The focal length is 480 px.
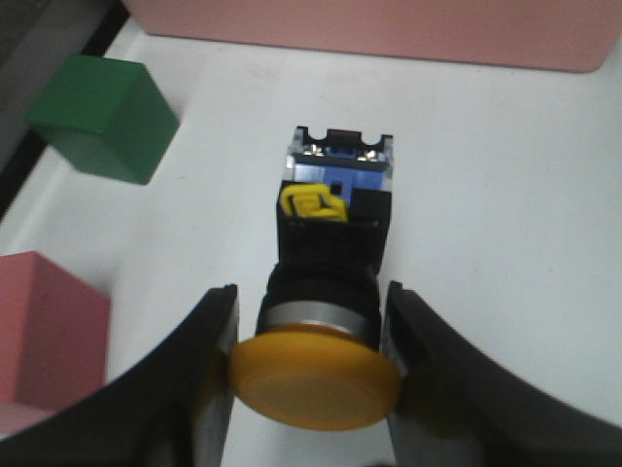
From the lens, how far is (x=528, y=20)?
9.62 inches

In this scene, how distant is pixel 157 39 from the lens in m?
0.341

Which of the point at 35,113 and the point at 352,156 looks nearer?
the point at 352,156

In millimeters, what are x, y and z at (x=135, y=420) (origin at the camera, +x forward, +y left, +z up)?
(62, 23, -27)

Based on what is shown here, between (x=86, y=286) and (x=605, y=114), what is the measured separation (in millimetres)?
276

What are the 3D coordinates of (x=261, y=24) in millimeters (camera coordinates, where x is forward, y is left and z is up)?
(300, 31, 117)

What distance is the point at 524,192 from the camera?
0.786 ft

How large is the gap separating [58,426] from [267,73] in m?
0.273

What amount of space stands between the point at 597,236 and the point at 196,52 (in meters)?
0.265

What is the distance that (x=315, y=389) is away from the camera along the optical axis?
97mm

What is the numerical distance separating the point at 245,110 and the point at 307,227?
0.617ft

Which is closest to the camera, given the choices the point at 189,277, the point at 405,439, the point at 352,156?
the point at 405,439

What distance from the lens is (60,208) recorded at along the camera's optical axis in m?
0.279

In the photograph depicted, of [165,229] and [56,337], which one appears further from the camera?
[165,229]

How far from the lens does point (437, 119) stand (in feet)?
0.882

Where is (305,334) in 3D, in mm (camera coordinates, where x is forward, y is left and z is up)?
(95, 1, -24)

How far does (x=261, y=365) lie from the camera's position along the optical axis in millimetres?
95

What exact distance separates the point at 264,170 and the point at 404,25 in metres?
0.113

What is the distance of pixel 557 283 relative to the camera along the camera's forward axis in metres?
0.216

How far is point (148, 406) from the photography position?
6.7 centimetres

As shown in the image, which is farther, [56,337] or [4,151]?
[4,151]

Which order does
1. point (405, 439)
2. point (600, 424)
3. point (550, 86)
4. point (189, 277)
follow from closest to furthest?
point (600, 424)
point (405, 439)
point (189, 277)
point (550, 86)

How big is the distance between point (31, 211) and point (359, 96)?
204 mm
